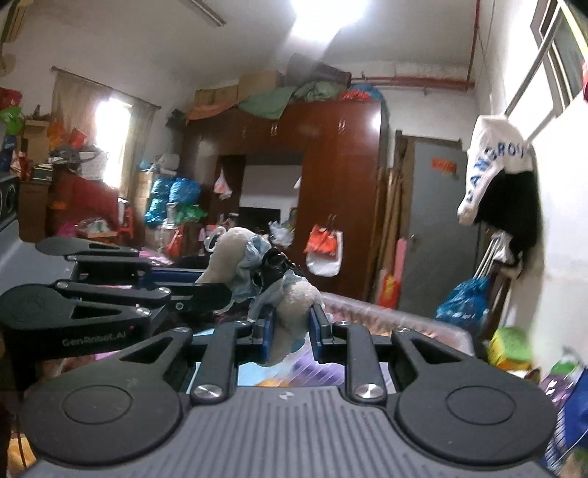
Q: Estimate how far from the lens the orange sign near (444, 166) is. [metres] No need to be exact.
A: 2.40 metres, roughly.
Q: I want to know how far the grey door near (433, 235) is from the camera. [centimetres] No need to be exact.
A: Somewhere near 248 centimetres.
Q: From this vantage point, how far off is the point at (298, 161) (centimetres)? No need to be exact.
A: That's 306 centimetres.
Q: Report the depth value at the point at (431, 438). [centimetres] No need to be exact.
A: Roughly 4 centimetres from the viewpoint.
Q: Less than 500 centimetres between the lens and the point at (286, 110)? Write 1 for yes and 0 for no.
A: 1
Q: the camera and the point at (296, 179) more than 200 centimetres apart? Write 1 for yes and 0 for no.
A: 1
